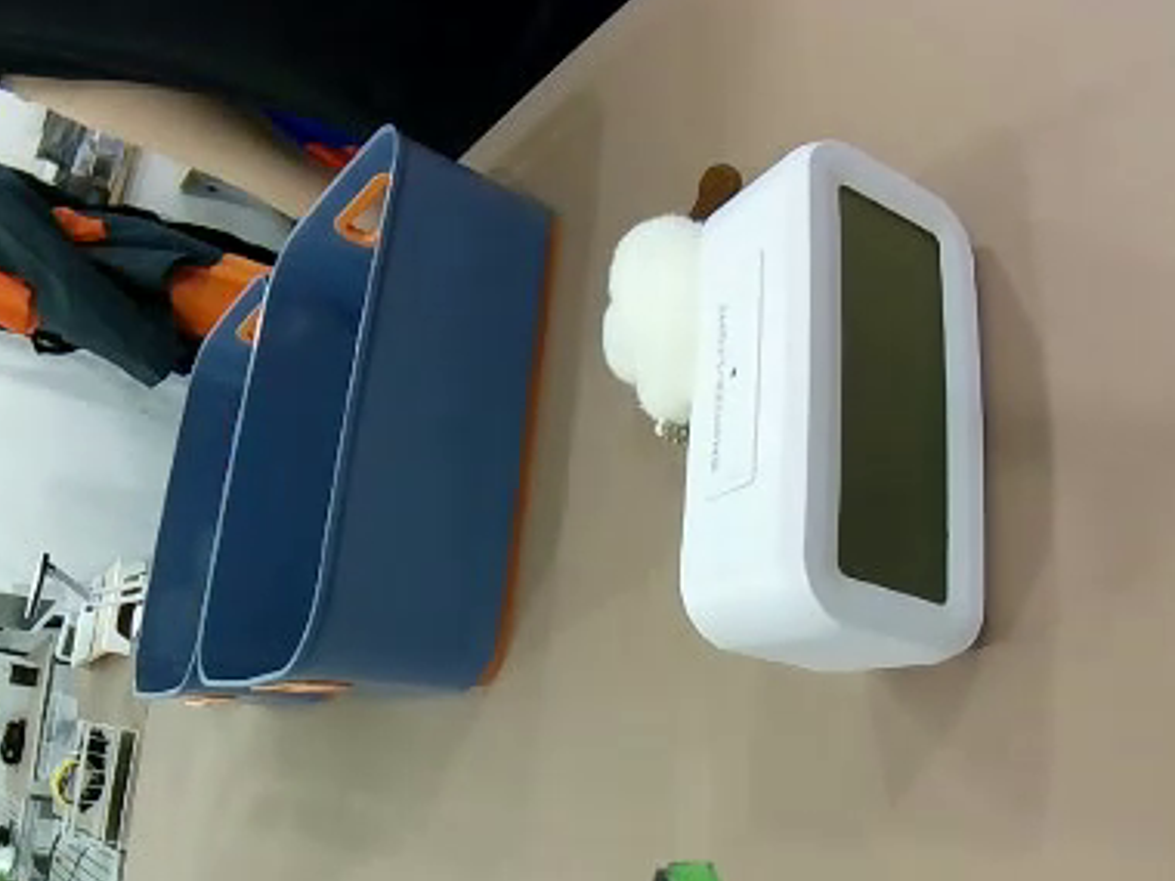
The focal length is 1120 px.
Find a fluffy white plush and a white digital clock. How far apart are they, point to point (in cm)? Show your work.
Fluffy white plush: at (650, 285), depth: about 38.6 cm
White digital clock: at (836, 421), depth: about 25.3 cm
Gap in the image plane: about 7.0 cm
Depth gap = 38.6 - 25.3 = 13.3 cm
Total distance = sqrt(gap in the image plane^2 + depth gap^2) = sqrt(7.0^2 + 13.3^2) = 15.0 cm
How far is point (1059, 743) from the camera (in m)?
0.25
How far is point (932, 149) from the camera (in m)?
0.32
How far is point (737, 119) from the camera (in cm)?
42.5
